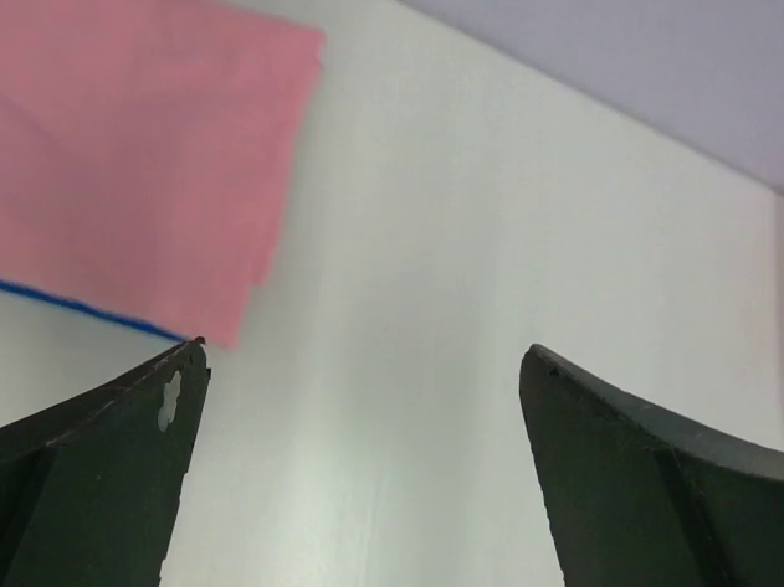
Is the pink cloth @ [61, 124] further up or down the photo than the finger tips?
In the photo, the pink cloth @ [61, 124] appears further up.

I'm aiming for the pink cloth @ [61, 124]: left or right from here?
For the pink cloth, it's left.

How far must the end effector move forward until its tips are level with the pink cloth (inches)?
7.7 inches from the fingertips.

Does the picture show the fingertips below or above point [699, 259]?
In the picture, the fingertips are below point [699, 259].

